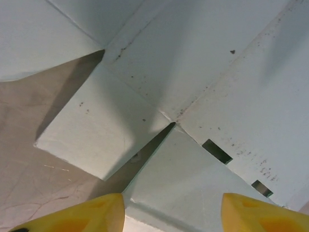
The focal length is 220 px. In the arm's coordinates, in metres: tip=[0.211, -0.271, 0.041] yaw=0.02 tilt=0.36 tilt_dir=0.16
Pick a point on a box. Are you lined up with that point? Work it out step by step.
Box: pixel (247, 69)
Going straight down, the gripper lands at: (159, 179)
Gap right in the image: about 0.047 m
Gap up in the image: about 0.049 m
Image right, in the arm's axes = (cos(yaw), sin(yaw)) = (cos(0.02), sin(0.02)) = (1.000, 0.020)
Image up, in the arm's axes = (-sin(yaw), cos(yaw)) = (-0.020, 1.000)
Move = gap right * image right + gap up * image up = 0.047 * (1.000, 0.020) + 0.049 * (-0.020, 1.000) = (0.046, 0.050) m
Target = tip + move = (0.211, -0.271) + (0.046, 0.050) = (0.257, -0.221) m
Length of the move = sqrt(0.046^2 + 0.050^2) = 0.068 m
Lined up (within 0.02 m)? 0.068 >= 0.02, so no
